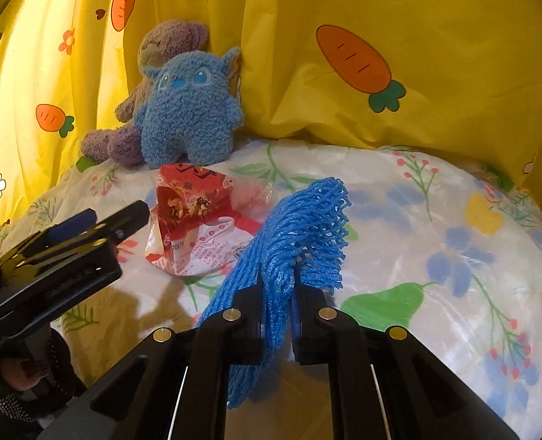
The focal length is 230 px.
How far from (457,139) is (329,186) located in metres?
0.259

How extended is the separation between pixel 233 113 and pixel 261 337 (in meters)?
0.331

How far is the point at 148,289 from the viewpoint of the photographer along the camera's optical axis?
190 mm

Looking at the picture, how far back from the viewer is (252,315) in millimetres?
80

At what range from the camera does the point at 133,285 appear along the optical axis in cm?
19.2

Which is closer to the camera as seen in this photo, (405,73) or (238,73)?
(405,73)

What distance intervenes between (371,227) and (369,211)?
24 mm

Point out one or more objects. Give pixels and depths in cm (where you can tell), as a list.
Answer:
- blue foam net sleeve (297, 233)
- sheet (445, 233): 20.5 cm

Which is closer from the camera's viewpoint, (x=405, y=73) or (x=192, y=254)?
(x=192, y=254)

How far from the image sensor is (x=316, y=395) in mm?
119

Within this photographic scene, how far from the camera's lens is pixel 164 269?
0.641 ft

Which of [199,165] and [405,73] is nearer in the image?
[405,73]

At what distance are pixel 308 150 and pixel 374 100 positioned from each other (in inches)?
5.54

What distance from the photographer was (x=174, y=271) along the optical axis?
0.185m

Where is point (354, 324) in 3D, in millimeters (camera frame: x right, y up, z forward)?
(29, -37, 70)

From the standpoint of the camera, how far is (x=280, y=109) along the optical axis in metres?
0.301

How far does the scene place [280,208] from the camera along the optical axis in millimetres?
136

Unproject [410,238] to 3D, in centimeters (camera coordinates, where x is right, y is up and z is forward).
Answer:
(14.8, -2.1, 21.0)
